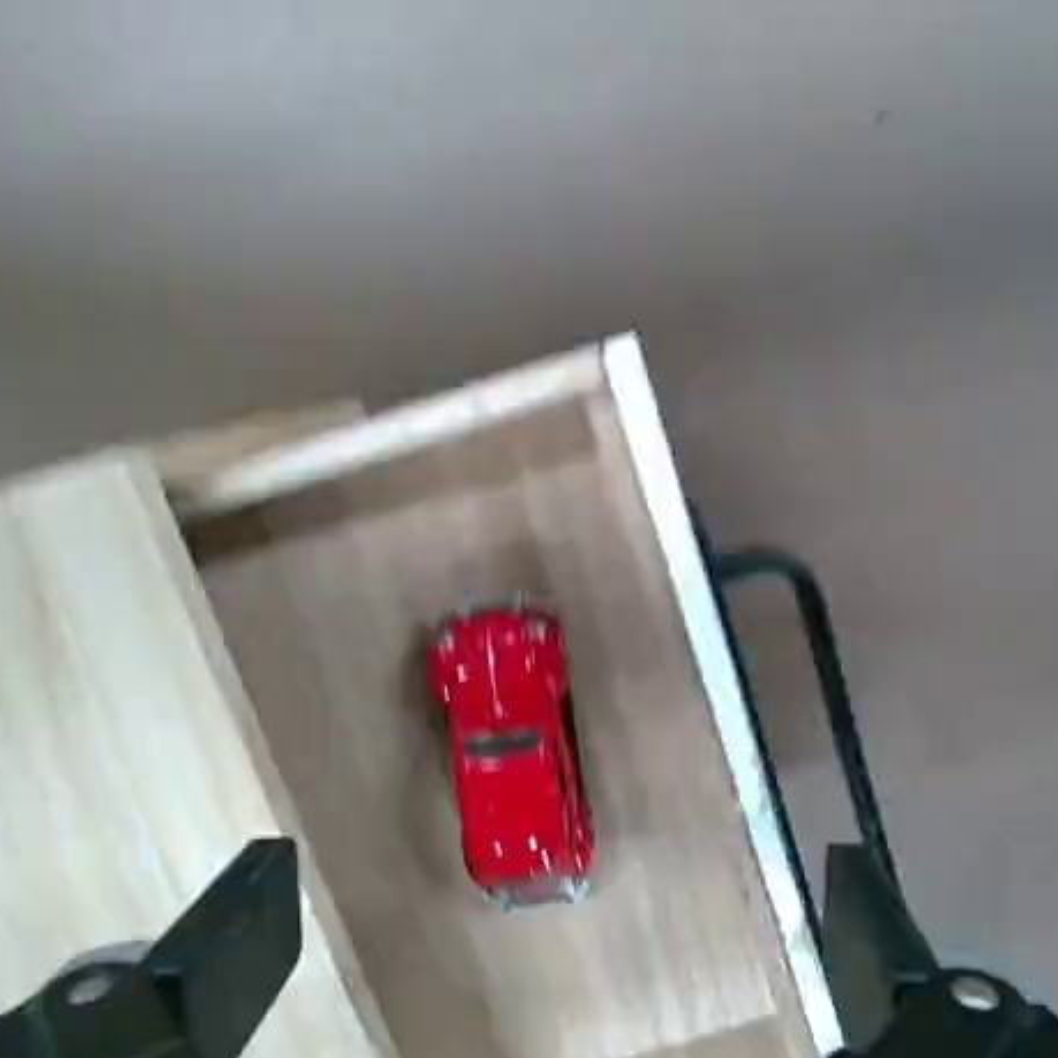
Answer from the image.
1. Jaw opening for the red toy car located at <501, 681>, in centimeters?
approx. 4.2cm
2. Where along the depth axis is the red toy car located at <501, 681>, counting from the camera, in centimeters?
approx. 28.9cm
